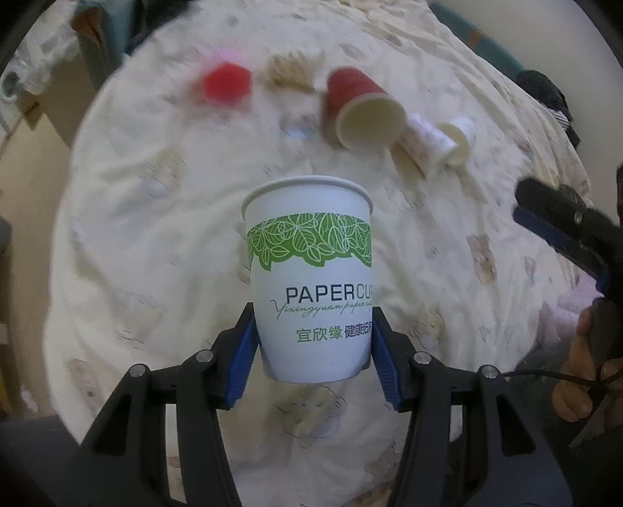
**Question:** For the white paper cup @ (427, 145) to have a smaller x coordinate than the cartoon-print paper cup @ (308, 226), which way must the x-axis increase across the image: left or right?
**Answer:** left

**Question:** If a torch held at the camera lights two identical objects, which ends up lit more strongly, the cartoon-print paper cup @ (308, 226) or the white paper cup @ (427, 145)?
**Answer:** the cartoon-print paper cup

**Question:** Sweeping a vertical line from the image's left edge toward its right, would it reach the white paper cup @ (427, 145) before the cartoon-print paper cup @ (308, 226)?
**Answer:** no

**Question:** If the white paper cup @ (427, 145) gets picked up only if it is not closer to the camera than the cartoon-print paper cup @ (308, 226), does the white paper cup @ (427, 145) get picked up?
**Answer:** yes

